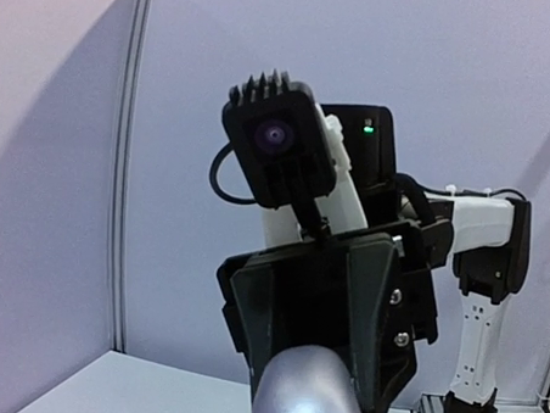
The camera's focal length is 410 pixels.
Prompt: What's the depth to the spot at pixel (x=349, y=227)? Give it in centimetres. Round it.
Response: 20 centimetres

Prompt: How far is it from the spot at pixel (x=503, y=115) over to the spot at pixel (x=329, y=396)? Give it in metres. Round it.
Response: 0.81 metres

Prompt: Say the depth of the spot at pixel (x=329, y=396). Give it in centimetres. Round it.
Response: 8 centimetres

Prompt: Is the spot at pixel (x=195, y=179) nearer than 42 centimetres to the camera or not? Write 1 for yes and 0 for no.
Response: 0

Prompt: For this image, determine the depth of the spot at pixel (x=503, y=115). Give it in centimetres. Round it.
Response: 73 centimetres

